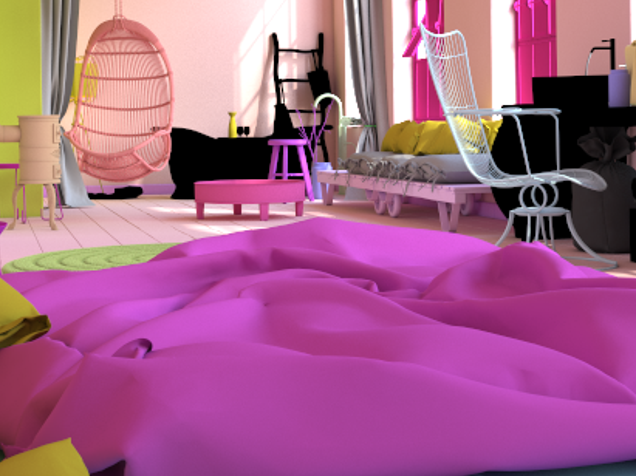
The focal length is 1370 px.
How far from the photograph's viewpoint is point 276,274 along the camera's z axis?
2769mm

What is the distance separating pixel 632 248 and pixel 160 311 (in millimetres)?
4933

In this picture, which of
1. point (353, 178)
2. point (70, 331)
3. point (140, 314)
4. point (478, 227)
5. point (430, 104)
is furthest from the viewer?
point (430, 104)

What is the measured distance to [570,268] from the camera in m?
2.48

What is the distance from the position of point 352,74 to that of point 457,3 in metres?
2.28

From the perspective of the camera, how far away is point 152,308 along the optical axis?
2.55 meters

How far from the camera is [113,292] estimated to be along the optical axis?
274 cm

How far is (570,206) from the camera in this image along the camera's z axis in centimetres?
844

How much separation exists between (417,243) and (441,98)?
3557 mm

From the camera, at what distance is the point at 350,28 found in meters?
13.3

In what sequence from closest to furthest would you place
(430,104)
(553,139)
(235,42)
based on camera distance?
(553,139) < (430,104) < (235,42)

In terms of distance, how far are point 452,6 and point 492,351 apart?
9523mm

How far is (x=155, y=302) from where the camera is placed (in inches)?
101

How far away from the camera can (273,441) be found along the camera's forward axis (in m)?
1.79

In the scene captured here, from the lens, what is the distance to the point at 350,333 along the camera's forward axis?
2197mm

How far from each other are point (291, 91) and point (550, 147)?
275 inches

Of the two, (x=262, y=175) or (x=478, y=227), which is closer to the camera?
(x=478, y=227)

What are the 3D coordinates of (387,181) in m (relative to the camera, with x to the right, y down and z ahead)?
(0.52, -0.43, 10.34)

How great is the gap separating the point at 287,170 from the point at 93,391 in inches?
435

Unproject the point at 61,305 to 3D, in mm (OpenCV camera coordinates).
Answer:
(-492, 128, 2633)

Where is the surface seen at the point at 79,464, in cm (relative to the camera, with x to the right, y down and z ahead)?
(-27, 25, 157)

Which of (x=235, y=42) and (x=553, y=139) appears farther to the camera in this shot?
(x=235, y=42)

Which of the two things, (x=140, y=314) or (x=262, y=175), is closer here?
(x=140, y=314)
